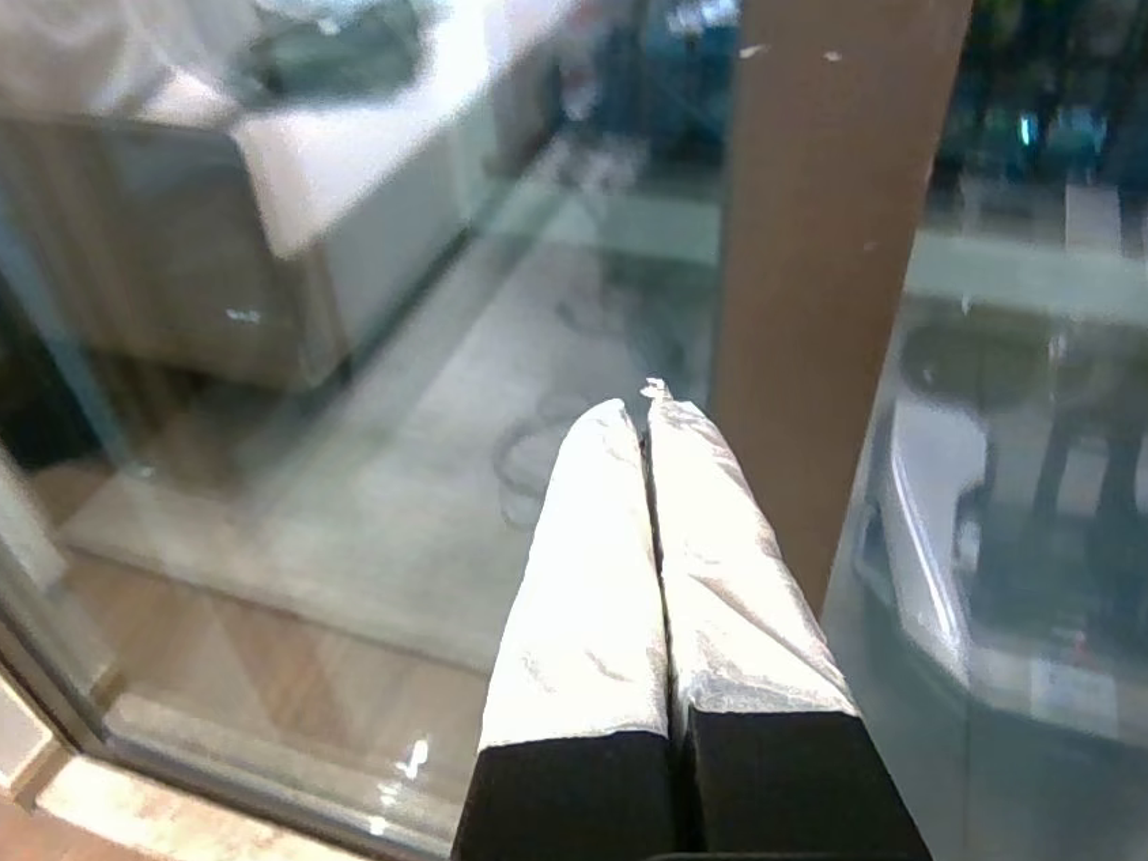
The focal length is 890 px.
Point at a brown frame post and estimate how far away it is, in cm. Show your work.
Position in the image: (819, 252)
Edges: (721, 263), (901, 296)
Apparent size = √((901 − 721)² + (296 − 263)²) = 183 px
Real size ≈ 7.4 cm
Depth = focal length × real size ÷ apparent size = 890 × 7.4 ÷ 183 = 36.0 cm
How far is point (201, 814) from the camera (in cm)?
122.9
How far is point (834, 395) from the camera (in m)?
0.408
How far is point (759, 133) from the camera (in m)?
0.330
